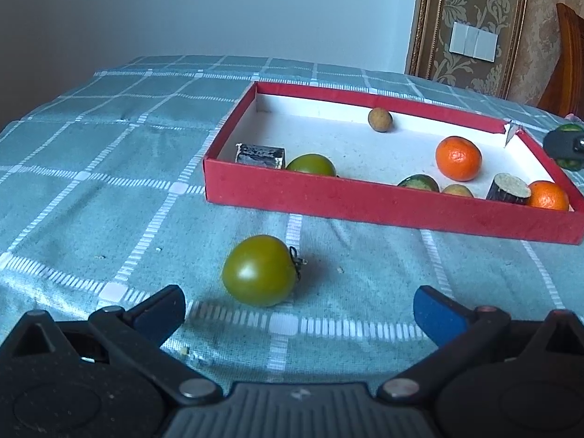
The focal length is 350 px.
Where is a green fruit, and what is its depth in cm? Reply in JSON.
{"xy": [259, 271], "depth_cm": 15.0}
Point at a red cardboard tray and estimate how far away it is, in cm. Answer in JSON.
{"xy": [301, 119], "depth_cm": 36.0}
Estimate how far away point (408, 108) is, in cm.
36.5
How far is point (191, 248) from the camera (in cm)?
19.5
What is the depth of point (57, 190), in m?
0.224
